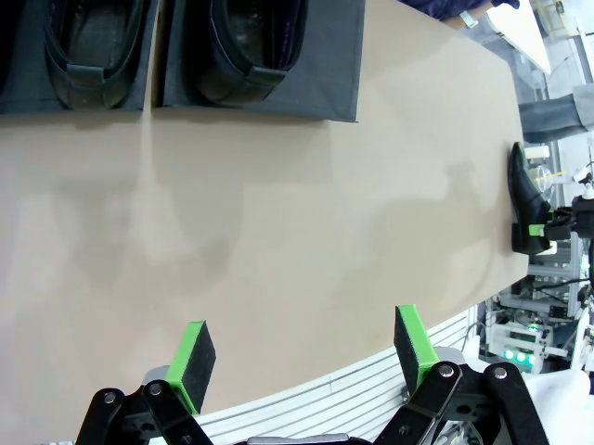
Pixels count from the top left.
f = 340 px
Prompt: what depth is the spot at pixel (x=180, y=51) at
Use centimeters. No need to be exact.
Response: Approximately 26 cm.

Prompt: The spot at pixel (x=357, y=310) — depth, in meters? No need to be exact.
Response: Roughly 0.46 m.

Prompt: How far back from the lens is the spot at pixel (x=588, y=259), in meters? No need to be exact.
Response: Close to 1.71 m.

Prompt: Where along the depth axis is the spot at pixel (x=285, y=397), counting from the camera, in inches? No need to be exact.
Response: Depth: 22 in.

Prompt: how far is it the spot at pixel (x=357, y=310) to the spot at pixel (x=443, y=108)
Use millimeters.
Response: Looks like 391 mm.

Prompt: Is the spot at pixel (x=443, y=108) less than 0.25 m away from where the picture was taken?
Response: Nope.

